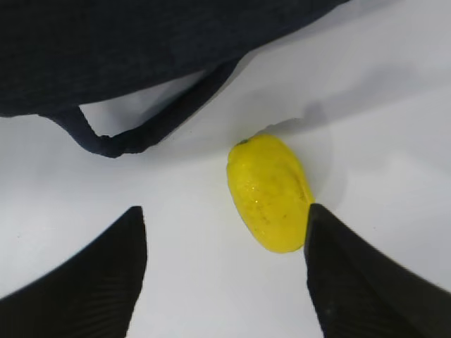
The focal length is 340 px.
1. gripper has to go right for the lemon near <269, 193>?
Yes
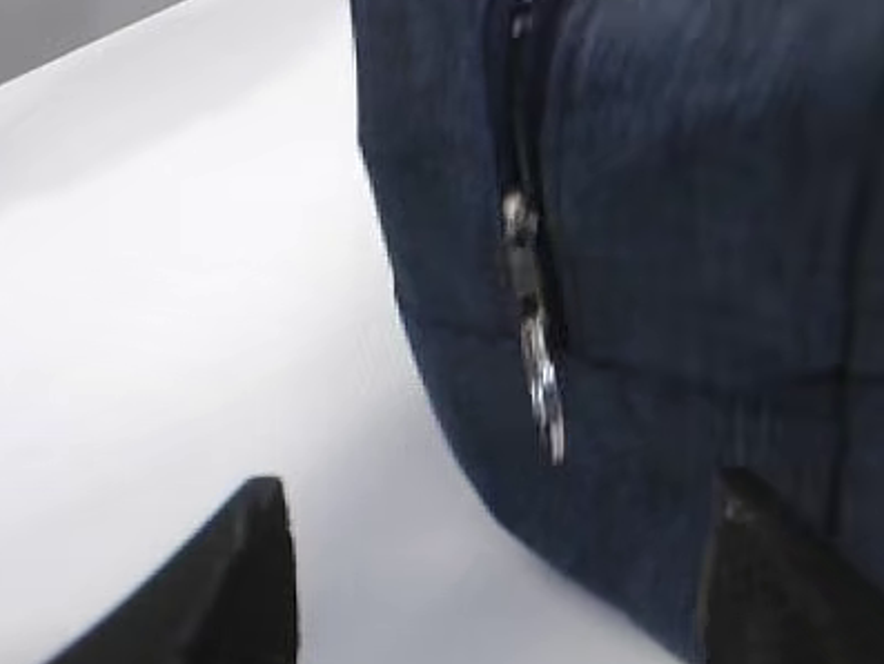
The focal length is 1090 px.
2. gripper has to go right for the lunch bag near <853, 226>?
Yes
